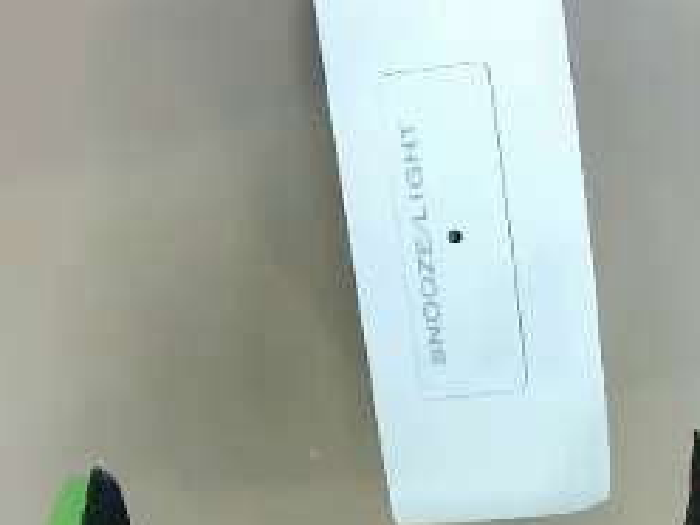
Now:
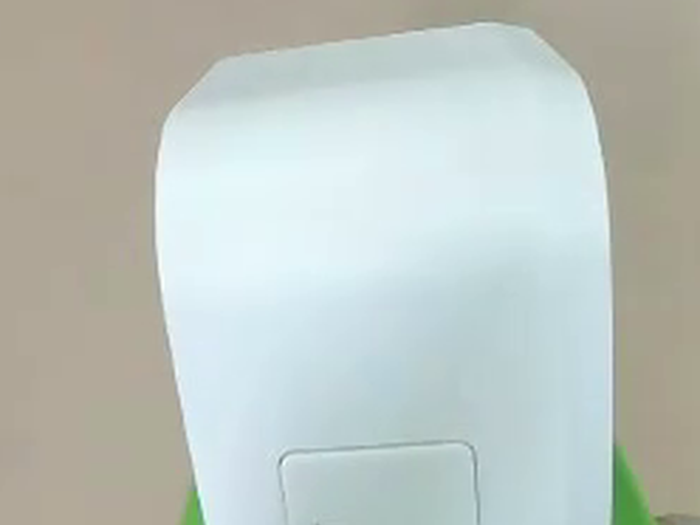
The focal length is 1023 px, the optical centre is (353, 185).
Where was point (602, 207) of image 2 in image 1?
moved
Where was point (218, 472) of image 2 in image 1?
moved
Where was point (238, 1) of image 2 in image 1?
hidden
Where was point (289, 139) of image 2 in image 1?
moved
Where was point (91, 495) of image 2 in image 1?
out of view
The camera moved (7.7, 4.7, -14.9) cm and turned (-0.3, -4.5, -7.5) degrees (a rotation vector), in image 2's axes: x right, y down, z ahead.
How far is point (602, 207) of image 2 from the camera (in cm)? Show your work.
In image 1: it moved, so can't triangulate
Estimated depth ≈ 10.0 cm
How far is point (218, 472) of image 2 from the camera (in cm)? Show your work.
In image 1: it moved, so can't triangulate
Estimated depth ≈ 10.8 cm
